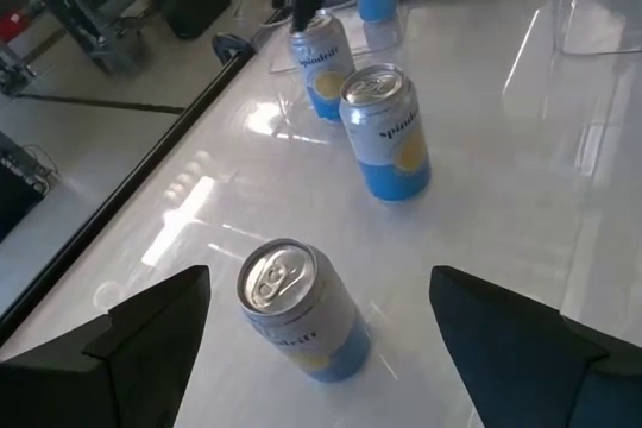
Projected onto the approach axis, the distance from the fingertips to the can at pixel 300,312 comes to 9.5cm.
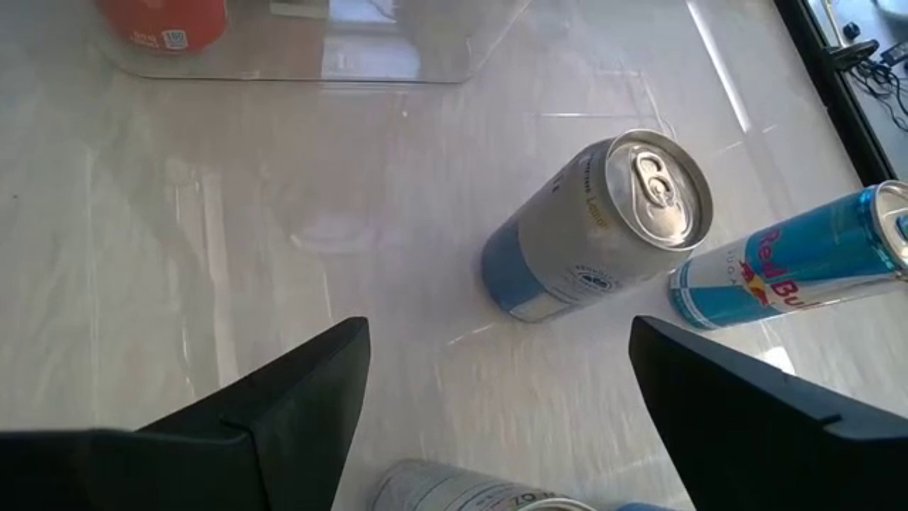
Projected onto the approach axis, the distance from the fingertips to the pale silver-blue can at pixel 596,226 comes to 7.7cm.
